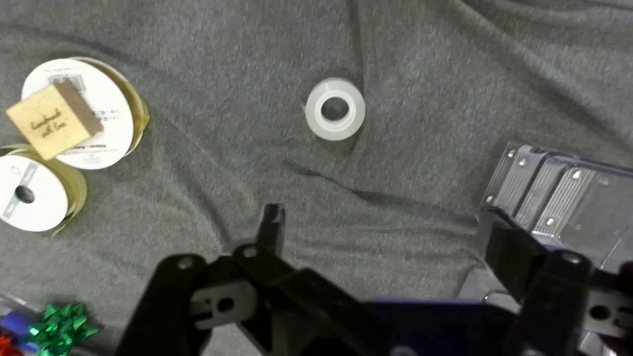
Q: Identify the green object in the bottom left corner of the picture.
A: It is a shiny green gift bow.
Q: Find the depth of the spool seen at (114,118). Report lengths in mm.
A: Approx. 339 millimeters
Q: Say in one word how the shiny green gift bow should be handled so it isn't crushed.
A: Gently
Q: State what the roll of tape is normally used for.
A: It is normally used for sticking things together or sealing them.
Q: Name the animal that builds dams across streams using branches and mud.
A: The beaver builds dams across streams using branches and mud.
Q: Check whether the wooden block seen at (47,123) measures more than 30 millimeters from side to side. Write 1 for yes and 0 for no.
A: 1
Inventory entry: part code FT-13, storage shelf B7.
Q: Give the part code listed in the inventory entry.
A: The part code is FT-13.
